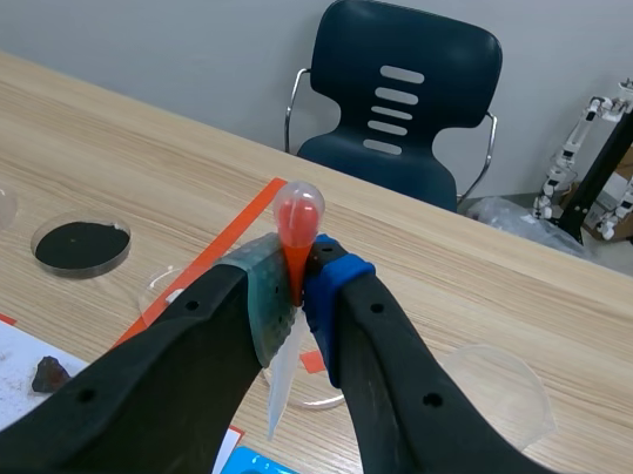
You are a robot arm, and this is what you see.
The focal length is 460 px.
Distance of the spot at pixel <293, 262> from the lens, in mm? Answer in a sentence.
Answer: The spot at pixel <293, 262> has a depth from the camera of 116 mm.
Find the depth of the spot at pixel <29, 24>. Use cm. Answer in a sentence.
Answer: In camera coordinates, the spot at pixel <29, 24> has a depth of 121.0 cm.
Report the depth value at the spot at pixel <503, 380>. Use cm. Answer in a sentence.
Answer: Along the camera's viewing axis, the spot at pixel <503, 380> is 41.2 cm out.
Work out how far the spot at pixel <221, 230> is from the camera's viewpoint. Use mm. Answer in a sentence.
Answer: The depth of the spot at pixel <221, 230> is 515 mm.
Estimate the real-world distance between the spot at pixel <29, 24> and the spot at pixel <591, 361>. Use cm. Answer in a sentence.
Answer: The estimated distance from the spot at pixel <591, 361> to the spot at pixel <29, 24> is 143.4 cm.
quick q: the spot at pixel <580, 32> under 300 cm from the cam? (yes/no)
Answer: Yes.
